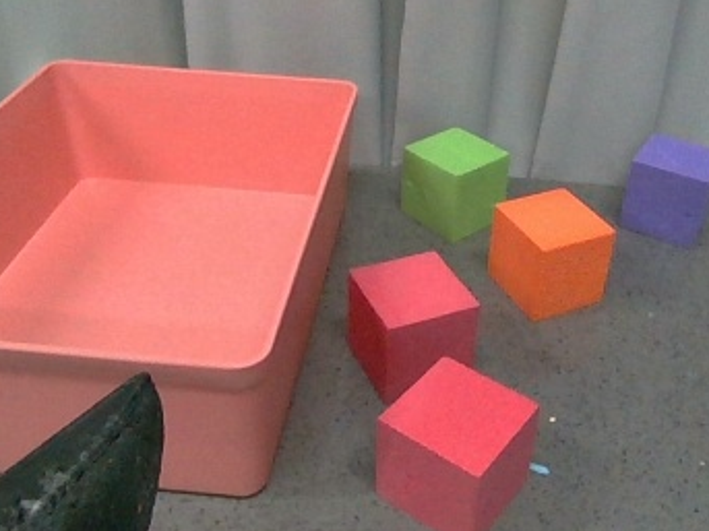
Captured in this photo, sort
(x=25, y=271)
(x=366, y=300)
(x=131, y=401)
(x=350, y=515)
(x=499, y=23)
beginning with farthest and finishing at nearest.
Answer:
(x=499, y=23), (x=25, y=271), (x=366, y=300), (x=350, y=515), (x=131, y=401)

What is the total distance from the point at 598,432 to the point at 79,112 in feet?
1.559

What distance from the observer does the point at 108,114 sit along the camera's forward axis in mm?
684

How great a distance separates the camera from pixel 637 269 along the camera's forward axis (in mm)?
614

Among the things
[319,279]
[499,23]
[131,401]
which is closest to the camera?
[131,401]

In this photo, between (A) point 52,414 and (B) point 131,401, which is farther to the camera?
(A) point 52,414

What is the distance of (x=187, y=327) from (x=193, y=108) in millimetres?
204

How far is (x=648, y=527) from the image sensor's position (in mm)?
420

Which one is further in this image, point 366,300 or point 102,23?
point 102,23

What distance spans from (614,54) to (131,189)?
415 mm

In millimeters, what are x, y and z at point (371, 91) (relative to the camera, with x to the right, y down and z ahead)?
(15, -150, 715)

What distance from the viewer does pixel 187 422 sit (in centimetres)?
40.1

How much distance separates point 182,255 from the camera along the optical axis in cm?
62.5

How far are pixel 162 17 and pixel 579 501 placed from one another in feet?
1.741

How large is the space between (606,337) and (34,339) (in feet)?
1.229

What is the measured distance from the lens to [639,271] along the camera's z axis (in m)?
0.611

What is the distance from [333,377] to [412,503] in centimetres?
11.7

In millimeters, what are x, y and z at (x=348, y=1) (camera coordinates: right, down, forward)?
(-4, -216, 672)

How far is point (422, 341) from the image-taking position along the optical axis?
475 mm

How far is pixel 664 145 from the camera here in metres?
0.646

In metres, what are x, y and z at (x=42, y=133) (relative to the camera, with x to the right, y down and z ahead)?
(-0.237, -0.101, 0.648)

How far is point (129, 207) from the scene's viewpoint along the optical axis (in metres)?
0.679

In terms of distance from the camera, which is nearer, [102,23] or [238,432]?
[238,432]
